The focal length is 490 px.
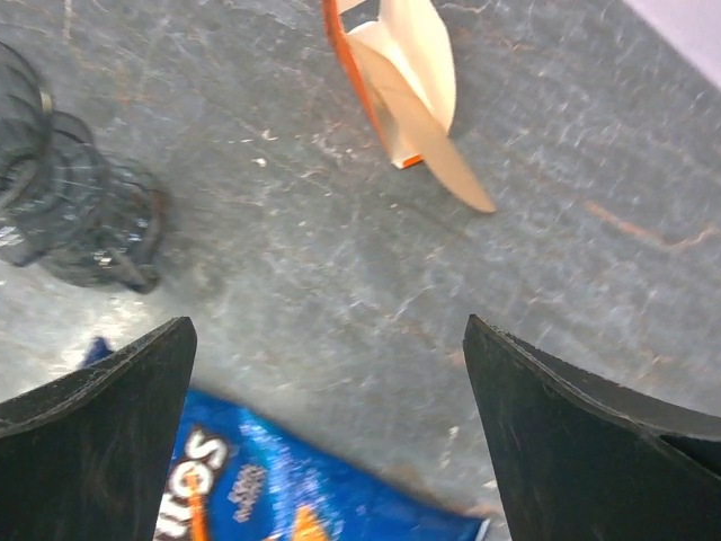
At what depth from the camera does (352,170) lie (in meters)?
0.410

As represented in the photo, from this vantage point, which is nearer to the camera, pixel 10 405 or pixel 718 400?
pixel 10 405

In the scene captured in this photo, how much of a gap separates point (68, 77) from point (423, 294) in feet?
1.184

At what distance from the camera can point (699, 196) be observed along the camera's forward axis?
0.425 metres

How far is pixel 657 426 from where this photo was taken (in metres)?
0.071

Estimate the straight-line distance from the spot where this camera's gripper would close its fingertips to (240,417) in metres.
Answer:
0.237

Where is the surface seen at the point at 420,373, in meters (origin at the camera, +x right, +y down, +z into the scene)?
(0.047, 0.081, 0.384)

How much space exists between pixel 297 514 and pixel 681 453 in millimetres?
318

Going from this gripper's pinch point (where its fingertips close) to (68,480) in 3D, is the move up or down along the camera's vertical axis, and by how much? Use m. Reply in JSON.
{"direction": "down", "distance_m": 0.017}

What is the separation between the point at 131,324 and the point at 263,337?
0.348 feet

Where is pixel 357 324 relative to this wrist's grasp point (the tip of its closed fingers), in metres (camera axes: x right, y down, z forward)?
(0.007, 0.025, 0.239)

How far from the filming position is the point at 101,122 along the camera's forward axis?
405mm

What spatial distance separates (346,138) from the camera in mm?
415

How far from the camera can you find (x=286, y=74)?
16.63 inches

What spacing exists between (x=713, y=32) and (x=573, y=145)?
0.146m

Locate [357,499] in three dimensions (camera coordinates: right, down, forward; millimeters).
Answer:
(-2, 160, 338)

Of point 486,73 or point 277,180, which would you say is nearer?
point 277,180

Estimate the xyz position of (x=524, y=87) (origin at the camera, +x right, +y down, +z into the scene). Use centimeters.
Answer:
(14.3, -16.1, 43.3)

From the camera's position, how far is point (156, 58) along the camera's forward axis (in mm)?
418

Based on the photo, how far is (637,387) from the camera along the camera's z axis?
0.393 m

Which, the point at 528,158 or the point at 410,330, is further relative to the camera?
the point at 528,158

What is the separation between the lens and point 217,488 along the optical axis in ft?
1.062

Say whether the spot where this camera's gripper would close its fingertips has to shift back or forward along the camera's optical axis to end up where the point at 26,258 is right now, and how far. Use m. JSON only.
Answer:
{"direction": "forward", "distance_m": 0.091}

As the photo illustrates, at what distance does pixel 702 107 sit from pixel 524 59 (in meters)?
0.161

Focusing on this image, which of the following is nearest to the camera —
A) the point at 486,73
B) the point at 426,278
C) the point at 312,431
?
the point at 312,431

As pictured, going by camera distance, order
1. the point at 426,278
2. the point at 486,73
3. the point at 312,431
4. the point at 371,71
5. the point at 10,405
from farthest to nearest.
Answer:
the point at 486,73, the point at 426,278, the point at 312,431, the point at 371,71, the point at 10,405

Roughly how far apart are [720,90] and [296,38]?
37.8 cm
